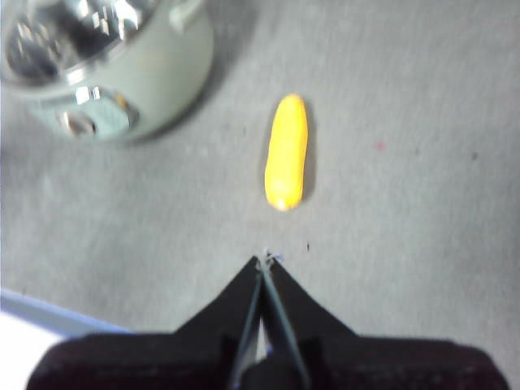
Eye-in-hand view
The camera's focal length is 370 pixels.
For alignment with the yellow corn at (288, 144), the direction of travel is right.
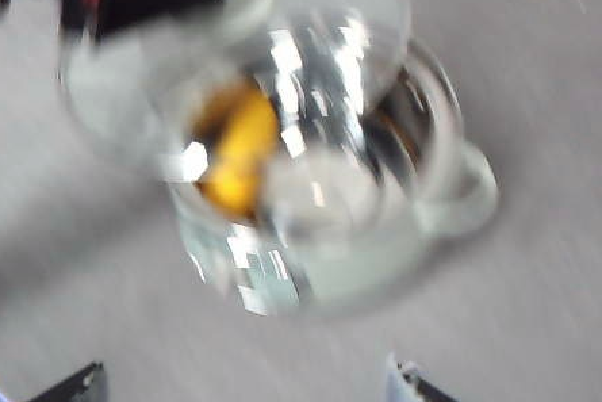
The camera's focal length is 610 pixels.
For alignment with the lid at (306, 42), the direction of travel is right.
